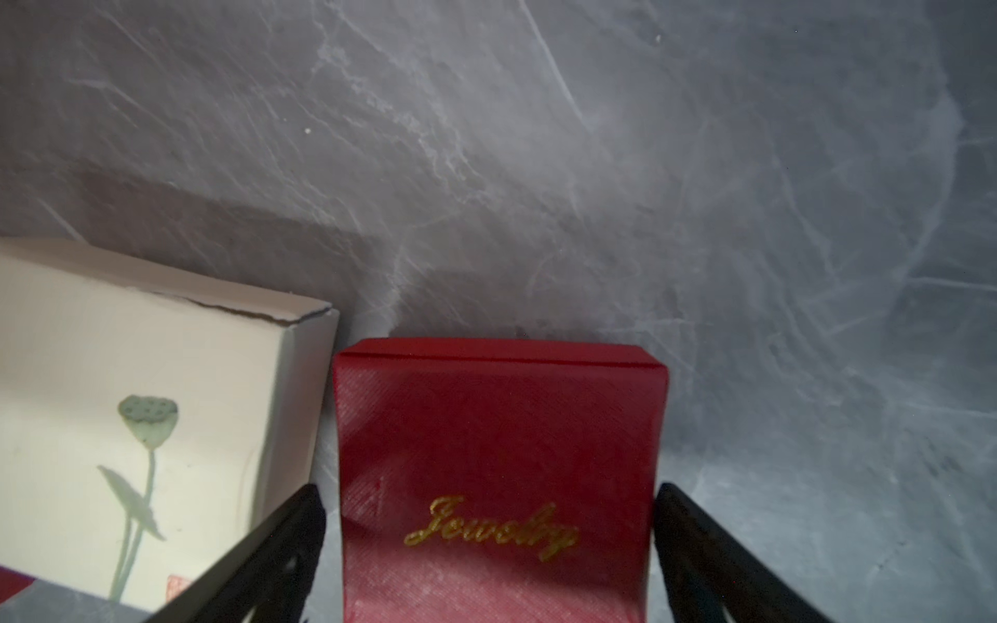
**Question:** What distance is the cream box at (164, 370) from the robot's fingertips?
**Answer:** The cream box at (164, 370) is 91 mm away.

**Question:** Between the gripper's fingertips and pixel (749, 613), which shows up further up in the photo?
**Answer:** The gripper's fingertips are further up in the photo.

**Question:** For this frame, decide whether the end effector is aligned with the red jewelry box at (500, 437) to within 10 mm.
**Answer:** Nope.

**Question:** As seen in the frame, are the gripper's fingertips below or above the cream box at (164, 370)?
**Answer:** In the frame, the gripper's fingertips are below the cream box at (164, 370).

